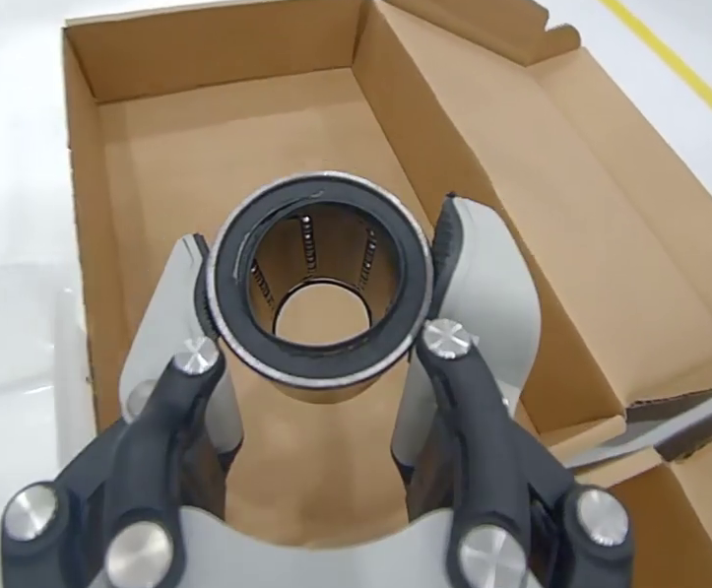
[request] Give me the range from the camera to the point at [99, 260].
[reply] Approximately 238 millimeters
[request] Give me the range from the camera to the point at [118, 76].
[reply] Approximately 310 millimeters
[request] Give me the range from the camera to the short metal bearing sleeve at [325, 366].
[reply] Approximately 101 millimeters
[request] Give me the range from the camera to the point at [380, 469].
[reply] Approximately 255 millimeters
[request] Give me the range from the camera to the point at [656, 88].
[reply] Approximately 1440 millimeters
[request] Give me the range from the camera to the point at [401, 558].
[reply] Approximately 63 millimeters
